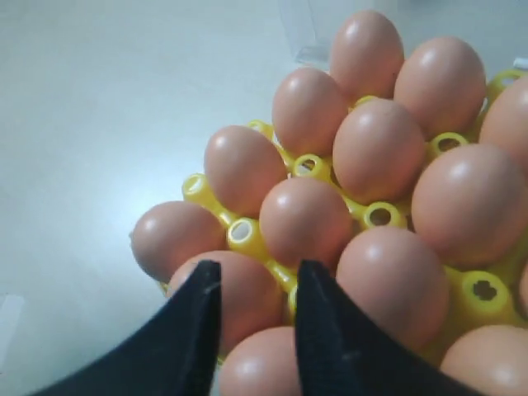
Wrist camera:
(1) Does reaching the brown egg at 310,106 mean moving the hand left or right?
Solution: right
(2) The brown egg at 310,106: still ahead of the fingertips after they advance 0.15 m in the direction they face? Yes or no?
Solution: no
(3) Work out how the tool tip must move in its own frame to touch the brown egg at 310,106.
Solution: right 0.027 m; up 0.034 m; forward 0.109 m
